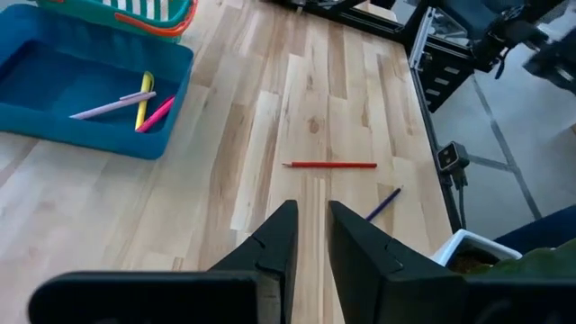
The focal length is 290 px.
Which side of the photo, bottom or top, should a crop start from so that the yellow pencil at 147,86 disappears before the dark blue pencil at 389,199?
Top.
Sideways bump of the yellow pencil at 147,86 with the gripper: trailing edge is right or left, camera view?
Right.
Drawing a vertical line through the red pencil at 297,165, how many of the yellow pencil at 147,86 and the red pencil at 297,165 lie strictly to its right in the picture: one or none?
None.
Which direction, right or left, would the dark blue pencil at 389,199 need to go to end up on the other side of the red pencil at 297,165 as seen by the camera?
Left.
